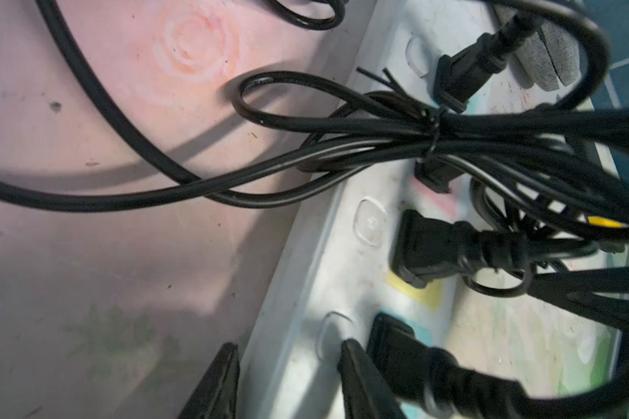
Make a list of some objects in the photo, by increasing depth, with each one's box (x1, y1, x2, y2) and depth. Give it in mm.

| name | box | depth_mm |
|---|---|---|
| black power plug | [414, 158, 465, 194] | 116 |
| black power plug | [432, 14, 541, 113] | 124 |

